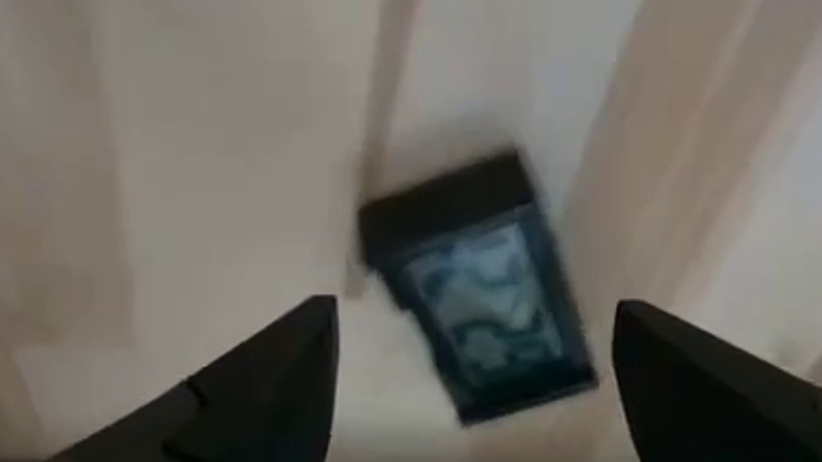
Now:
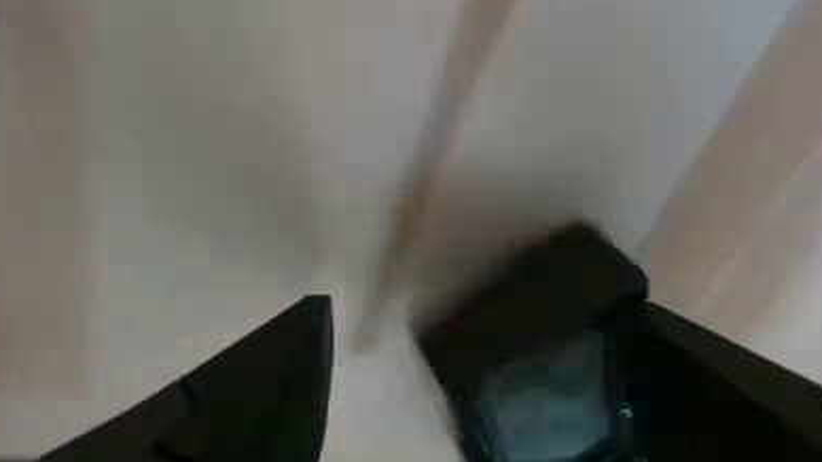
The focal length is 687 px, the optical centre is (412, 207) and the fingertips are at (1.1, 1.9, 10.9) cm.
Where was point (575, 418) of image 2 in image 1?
[508, 318]
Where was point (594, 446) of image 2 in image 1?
[539, 353]
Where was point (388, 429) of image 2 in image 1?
[382, 374]
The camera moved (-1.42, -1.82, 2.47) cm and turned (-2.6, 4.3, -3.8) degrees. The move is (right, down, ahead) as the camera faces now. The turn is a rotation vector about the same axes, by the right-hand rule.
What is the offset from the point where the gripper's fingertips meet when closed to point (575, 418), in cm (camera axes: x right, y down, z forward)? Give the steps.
Match in image 1: (508, 318)
Lens distortion: small
With the camera's turn undone = (508, 318) rotated by (2.6, -4.3, 3.8) degrees = (449, 290)
Disparity in y = 290 − 418 = -128 px
Pixels from centre = 290 − 207 = 83 px
Depth = (focal length × move down − pixels from centre × move ahead) / disparity = (687 × (-1.82) − 83 × 2.47) / (-128) = (-1250.34 − 205.01) / (-128) = -1455.35 / (-128) = 11.4 cm
Right of the camera = (x − centre x) × depth / focal length = (575 − 412) × 11.4 / 687 = 2.7 cm
Down from the camera = (y − centre y) × depth / focal length = (418 − 207) × 11.4 / 687 = 3.5 cm
Offset = (right, down, depth) − fingertips = (2.7, 3.5, 11.4) − (1.1, 1.9, 10.9) = (1.6, 1.6, 0.5) cm
Would closing now pinch that exact spot? maybe
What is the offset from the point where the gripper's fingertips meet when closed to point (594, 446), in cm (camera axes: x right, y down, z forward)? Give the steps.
Match in image 1: (539, 353)
Lens distortion: small
With the camera's turn undone = (539, 353) rotated by (2.6, -4.3, 3.8) degrees = (477, 326)
Disparity in y = 326 − 446 = -120 px
Pixels from centre = 326 − 207 = 119 px
Depth = (focal length × move down − pixels from centre × move ahead) / disparity = (687 × (-1.82) − 119 × 2.47) / (-120) = (-1250.34 − 293.93) / (-120) = -1544.27 / (-120) = 12.9 cm
Right of the camera = (x − centre x) × depth / focal length = (594 − 412) × 12.9 / 687 = 3.4 cm
Down from the camera = (y − centre y) × depth / focal length = (446 − 207) × 12.9 / 687 = 4.5 cm
Offset = (right, down, depth) − fingertips = (3.4, 4.5, 12.9) − (1.1, 1.9, 10.9) = (2.3, 2.6, 2.0) cm
Would closing now pinch that exact spot? no
